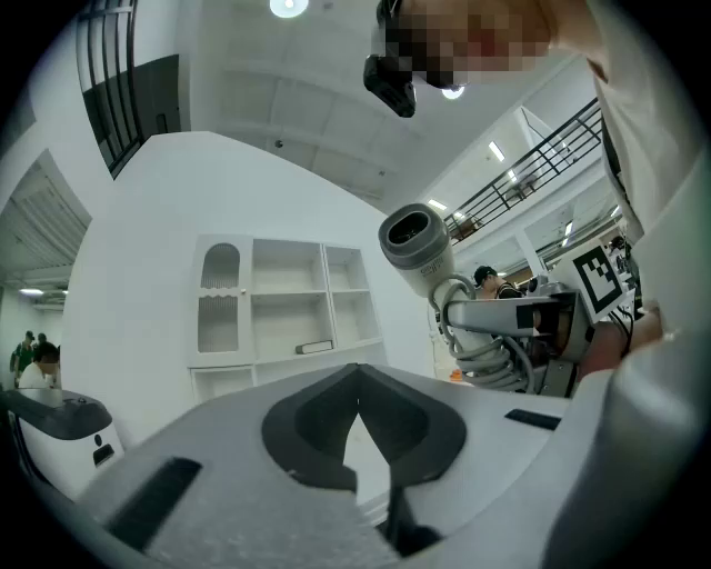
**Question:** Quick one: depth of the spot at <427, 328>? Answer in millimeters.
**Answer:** 1495 mm

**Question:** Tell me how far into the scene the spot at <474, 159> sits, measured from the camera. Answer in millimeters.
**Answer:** 3365 mm

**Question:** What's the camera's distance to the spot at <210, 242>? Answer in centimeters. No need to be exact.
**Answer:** 68 cm

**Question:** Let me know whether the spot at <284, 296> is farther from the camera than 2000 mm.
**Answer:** No

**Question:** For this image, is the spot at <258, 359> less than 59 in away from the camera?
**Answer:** Yes

